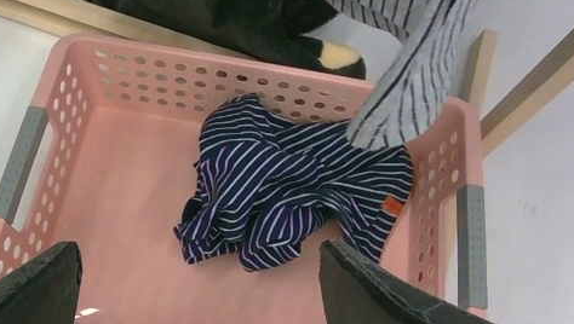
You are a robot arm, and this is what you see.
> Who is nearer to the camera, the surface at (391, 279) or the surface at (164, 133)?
The surface at (391, 279).
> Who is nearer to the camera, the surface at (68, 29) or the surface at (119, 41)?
The surface at (119, 41).
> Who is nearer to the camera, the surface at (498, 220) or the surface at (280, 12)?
The surface at (280, 12).
